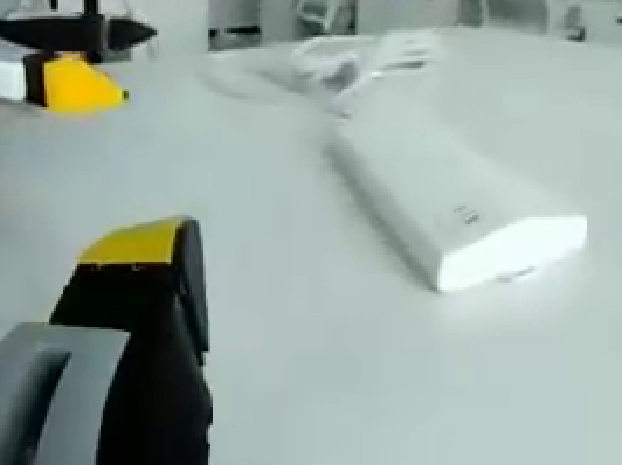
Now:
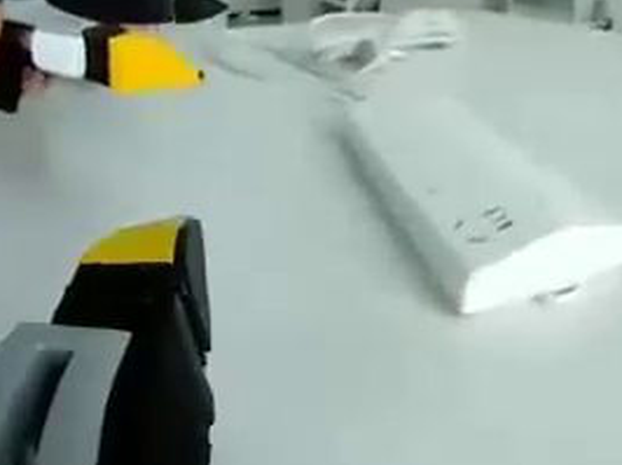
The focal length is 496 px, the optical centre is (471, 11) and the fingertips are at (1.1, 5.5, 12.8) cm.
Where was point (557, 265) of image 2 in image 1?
[520, 252]
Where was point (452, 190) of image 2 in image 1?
[431, 194]
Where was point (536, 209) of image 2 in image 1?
[501, 205]
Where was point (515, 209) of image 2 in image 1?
[482, 205]
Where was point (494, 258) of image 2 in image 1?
[462, 245]
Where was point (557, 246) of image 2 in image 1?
[518, 234]
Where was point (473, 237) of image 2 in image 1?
[446, 229]
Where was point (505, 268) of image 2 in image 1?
[471, 253]
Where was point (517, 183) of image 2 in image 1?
[488, 185]
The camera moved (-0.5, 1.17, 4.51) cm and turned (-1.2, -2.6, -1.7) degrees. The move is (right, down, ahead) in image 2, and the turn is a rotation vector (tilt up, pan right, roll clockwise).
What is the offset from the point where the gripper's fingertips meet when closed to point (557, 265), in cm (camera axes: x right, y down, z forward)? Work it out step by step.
In image 1: (520, 252)
Lens distortion: too large to triangulate
Depth by eye ≈ 19.2 cm
Right of the camera ≈ 3.7 cm
Down from the camera ≈ 11.0 cm
Offset = (right, down, depth) - fingertips = (3.7, 11.0, 19.2) - (1.1, 5.5, 12.8) = (2.6, 5.5, 6.4) cm
Between the fingers? no
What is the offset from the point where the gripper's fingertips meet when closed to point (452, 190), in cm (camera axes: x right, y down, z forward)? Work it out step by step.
In image 1: (431, 194)
Lens distortion: too large to triangulate
Depth by eye ≈ 23.9 cm
Right of the camera ≈ -1.0 cm
Down from the camera ≈ 9.1 cm
Offset = (right, down, depth) - fingertips = (-1.0, 9.1, 23.9) - (1.1, 5.5, 12.8) = (-2.1, 3.6, 11.1) cm
Between the fingers? no
